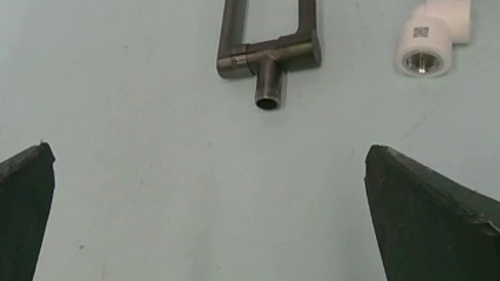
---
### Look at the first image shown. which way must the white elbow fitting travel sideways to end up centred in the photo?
left

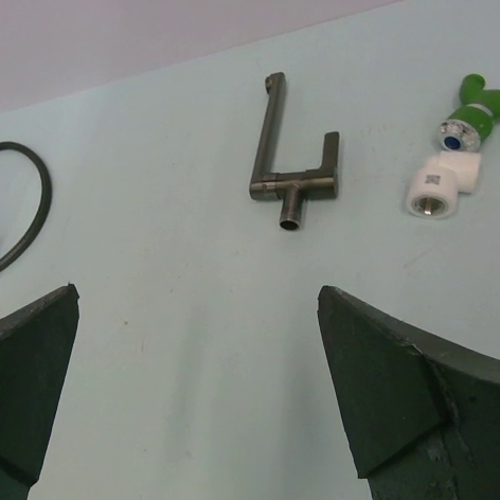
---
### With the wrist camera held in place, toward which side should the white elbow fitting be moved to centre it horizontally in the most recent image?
left

